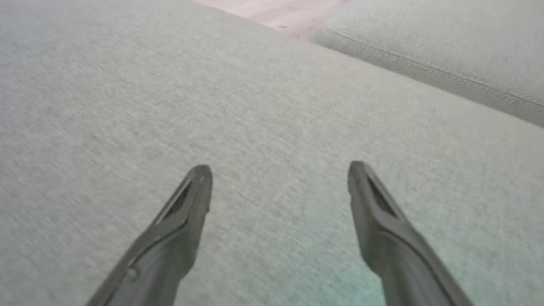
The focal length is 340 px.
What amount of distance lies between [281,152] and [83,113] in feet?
0.348

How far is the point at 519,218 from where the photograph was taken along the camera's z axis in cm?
15.4

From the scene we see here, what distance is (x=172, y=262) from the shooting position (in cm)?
7.8

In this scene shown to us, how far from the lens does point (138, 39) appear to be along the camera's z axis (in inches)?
10.02

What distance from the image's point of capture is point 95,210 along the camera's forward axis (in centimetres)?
13.2

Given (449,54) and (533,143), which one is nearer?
(533,143)

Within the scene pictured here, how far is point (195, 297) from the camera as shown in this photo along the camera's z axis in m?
0.111

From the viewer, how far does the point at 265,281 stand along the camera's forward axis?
4.61 inches

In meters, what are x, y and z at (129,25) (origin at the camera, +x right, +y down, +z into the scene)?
(-0.117, -0.105, 0.276)

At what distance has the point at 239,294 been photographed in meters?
0.113

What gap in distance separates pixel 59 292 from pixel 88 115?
9.7cm

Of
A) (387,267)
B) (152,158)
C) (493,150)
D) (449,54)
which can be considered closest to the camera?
(387,267)

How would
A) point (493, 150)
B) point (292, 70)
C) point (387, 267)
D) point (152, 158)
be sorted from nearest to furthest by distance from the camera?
point (387, 267), point (152, 158), point (493, 150), point (292, 70)

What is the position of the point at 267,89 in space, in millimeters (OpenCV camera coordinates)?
(-3, -41, 217)

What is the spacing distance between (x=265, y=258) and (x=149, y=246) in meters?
0.055

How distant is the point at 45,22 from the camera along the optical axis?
0.860 ft

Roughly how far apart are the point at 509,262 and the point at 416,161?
0.063 metres

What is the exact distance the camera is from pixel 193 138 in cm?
16.9

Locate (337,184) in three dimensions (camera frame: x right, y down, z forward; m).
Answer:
(0.030, 0.015, 0.155)

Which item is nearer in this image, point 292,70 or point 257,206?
point 257,206

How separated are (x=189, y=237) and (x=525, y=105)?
0.434 m

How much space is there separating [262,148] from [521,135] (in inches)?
7.31

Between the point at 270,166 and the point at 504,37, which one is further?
the point at 504,37
